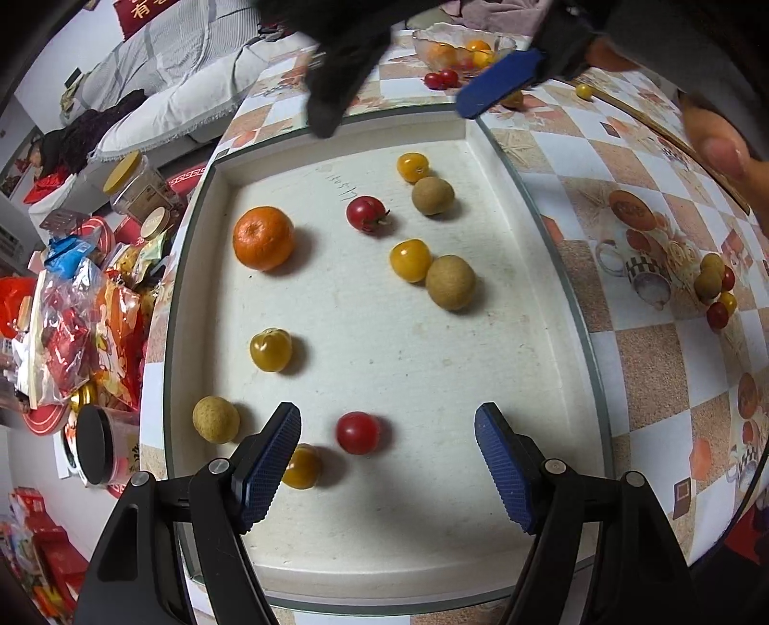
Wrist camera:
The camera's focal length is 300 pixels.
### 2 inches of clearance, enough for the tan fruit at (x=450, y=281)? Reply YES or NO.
YES.

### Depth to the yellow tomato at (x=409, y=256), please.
Maybe 6 inches.

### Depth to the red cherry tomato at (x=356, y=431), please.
5 inches from the camera.

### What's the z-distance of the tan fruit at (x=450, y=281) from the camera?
The depth is 5 inches.

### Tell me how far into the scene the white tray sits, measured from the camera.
I'd estimate 5 inches.

